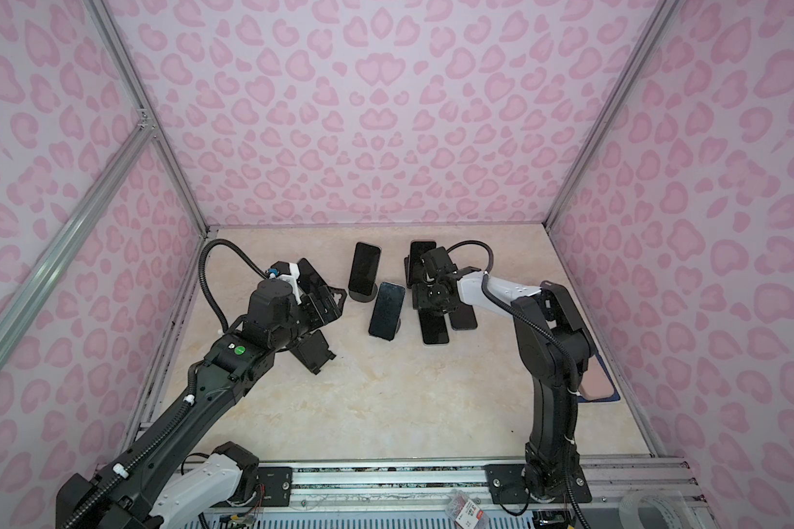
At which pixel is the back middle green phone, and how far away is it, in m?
(365, 258), 0.968 m
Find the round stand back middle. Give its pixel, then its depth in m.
(360, 296), 1.035 m
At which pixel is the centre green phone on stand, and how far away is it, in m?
(389, 302), 0.940 m
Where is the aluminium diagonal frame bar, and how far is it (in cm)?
(144, 136), 88.3 cm
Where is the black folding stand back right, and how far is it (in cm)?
(408, 282), 107.4 cm
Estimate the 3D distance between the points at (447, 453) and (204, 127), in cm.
100.7
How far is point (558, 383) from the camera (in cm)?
55.4
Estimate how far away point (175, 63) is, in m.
0.857
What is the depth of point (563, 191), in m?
1.153
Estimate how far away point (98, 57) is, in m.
0.779
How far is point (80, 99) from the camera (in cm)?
73.8
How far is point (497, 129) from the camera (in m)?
1.011
